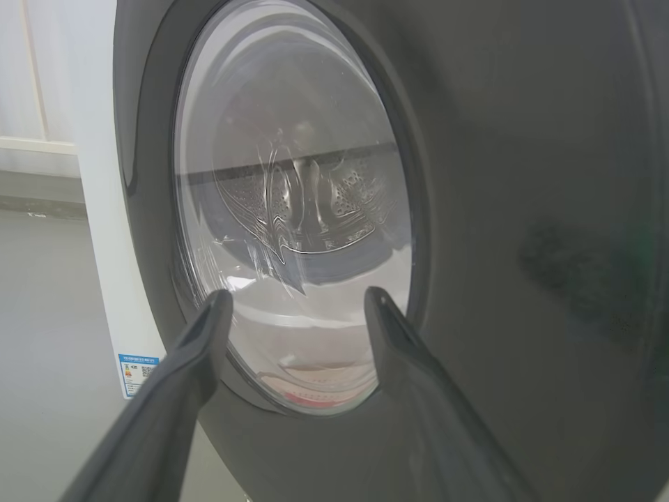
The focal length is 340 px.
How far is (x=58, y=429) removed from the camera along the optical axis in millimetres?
523

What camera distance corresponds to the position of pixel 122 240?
0.42m

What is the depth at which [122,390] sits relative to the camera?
0.56m

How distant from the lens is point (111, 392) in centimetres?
60.3

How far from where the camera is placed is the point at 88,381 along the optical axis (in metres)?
0.61

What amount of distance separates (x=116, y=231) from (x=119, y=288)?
0.317 feet

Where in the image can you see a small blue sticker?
(136,372)

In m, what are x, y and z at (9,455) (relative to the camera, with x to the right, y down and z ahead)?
(-0.509, 0.325, 0.467)

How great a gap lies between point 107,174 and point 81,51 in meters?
0.13

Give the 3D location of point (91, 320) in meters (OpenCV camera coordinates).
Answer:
(-0.574, 0.167, 0.749)

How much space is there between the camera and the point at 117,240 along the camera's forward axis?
0.42 metres

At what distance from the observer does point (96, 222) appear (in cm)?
40.7

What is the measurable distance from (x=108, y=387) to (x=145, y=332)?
0.22 m

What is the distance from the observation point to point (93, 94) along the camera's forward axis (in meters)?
0.33
